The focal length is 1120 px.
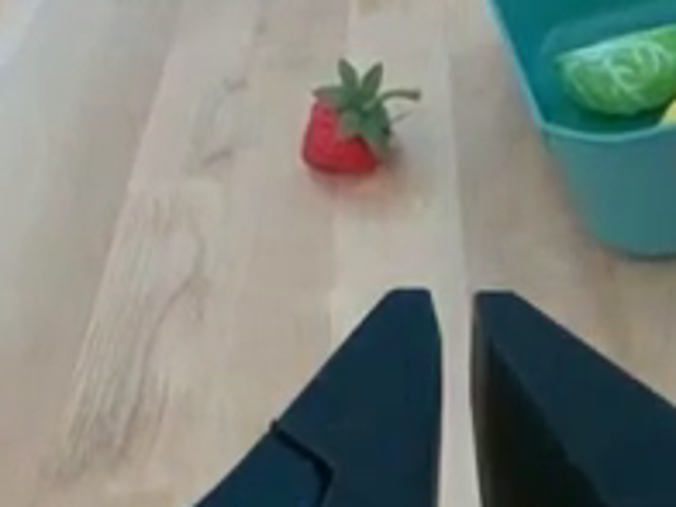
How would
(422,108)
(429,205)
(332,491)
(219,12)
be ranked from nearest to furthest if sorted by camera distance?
(332,491), (429,205), (422,108), (219,12)

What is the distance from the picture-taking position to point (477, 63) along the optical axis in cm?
44.9

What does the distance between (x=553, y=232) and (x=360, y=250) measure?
68mm

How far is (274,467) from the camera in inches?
2.82

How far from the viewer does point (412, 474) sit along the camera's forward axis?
0.071 m

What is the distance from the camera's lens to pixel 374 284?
37.7cm

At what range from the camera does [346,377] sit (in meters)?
0.086

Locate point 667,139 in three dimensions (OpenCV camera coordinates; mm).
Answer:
(89, -31, 299)

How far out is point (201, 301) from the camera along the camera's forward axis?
39.9 cm

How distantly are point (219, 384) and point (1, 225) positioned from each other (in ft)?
0.521

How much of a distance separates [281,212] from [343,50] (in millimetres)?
103

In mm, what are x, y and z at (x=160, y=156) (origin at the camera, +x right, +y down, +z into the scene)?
(-75, -42, 476)

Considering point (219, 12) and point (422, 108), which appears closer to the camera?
point (422, 108)

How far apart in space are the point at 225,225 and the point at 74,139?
4.75 inches

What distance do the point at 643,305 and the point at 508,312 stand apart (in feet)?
0.801

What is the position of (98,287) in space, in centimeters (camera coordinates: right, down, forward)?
(-9.0, 1.2, 42.5)

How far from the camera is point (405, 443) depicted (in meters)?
0.075

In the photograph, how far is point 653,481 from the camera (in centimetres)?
7.0

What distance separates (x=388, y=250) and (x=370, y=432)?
31.1 cm

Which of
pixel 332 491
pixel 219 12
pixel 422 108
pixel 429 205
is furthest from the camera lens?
pixel 219 12

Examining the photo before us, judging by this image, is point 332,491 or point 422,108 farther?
point 422,108

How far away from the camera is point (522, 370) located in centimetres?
8.8
